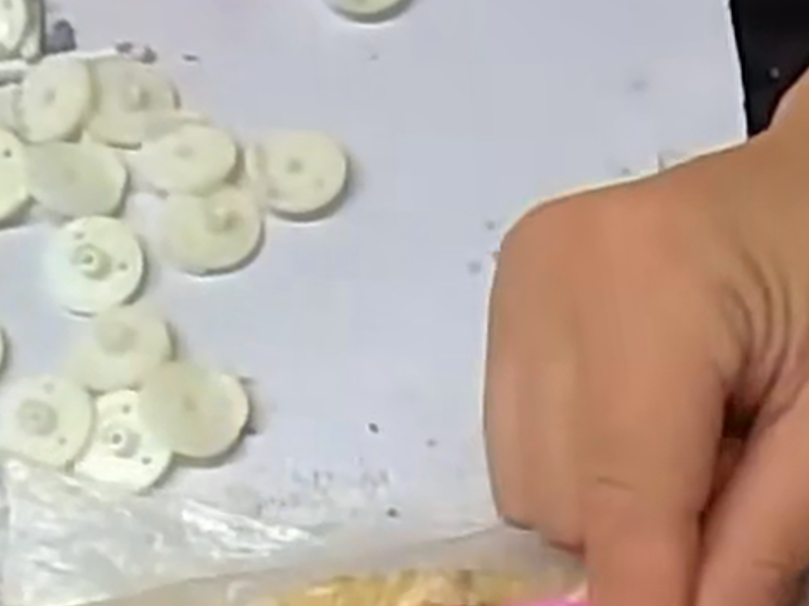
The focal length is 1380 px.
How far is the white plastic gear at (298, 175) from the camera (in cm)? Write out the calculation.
Edge pixels: (247, 173), (349, 173)
True span ≈ 2.4 cm
Span in pixels = 349 - 247 = 102 px
Distance from the camera = focal length · true span / span in pixels = 1380 · 2.4 / 102 = 32.5 cm
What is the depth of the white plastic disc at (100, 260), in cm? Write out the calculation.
Edge pixels: (43, 266), (144, 266)
True span ≈ 2.4 cm
Span in pixels = 144 - 43 = 101 px
Distance from the camera = focal length · true span / span in pixels = 1380 · 2.4 / 101 = 32.8 cm
